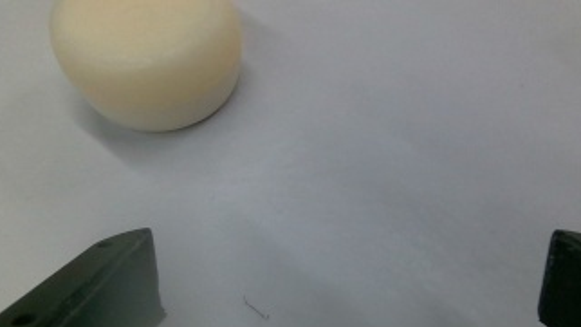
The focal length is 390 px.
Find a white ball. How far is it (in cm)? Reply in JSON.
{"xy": [148, 51], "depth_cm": 12.8}
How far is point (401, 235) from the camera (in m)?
0.139
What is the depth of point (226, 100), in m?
0.164
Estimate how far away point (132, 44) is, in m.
0.128
